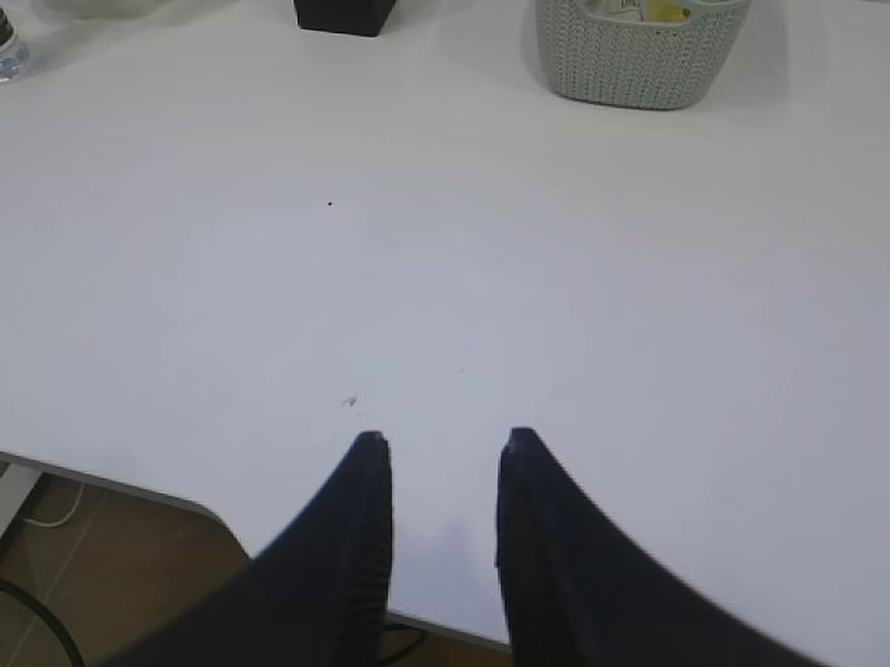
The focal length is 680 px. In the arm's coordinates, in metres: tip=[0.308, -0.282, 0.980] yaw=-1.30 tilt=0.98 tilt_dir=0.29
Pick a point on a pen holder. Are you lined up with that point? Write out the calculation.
Pen holder: at (601, 59)
Going straight down, the gripper lands at: (451, 615)
Offset right in the picture ≈ 0.115 m
Offset up in the picture ≈ 0.362 m
Picture right, in the arm's axes = (cos(yaw), sin(yaw)) = (cos(-1.30), sin(-1.30)) = (0.267, -0.964)
Picture up, in the arm's axes = (-sin(yaw), cos(yaw)) = (0.964, 0.267)
Move = offset right × picture right + offset up × picture up = 0.115 × (0.267, -0.964) + 0.362 × (0.964, 0.267) = (0.380, -0.014) m
Goal = tip + move = (0.308, -0.282) + (0.380, -0.014) = (0.688, -0.296) m
Distance to move = √(0.380² + (-0.014)²) = 0.380 m
Lined up (within 0.02 m)? 0.380 ≥ 0.02, so no
